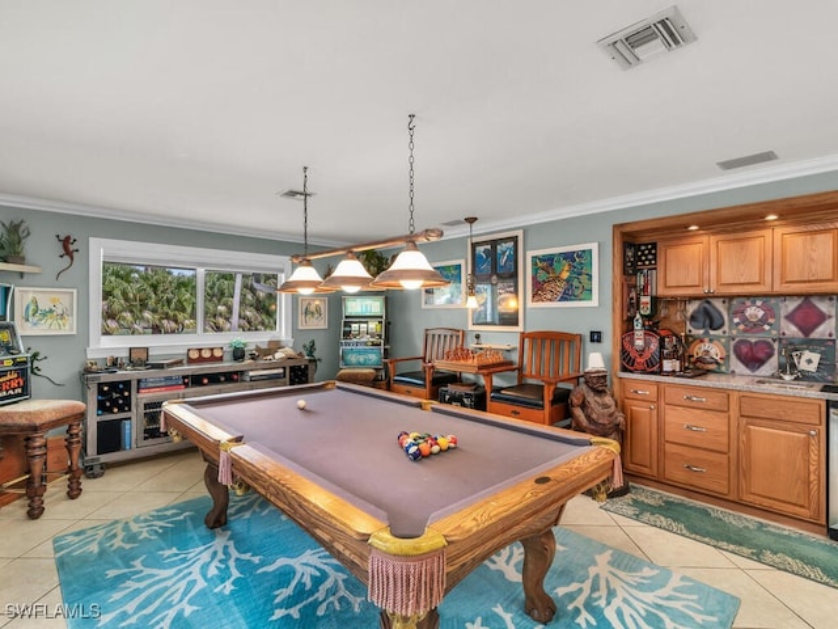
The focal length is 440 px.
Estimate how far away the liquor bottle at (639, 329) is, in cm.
385.2
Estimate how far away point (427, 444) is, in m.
2.110
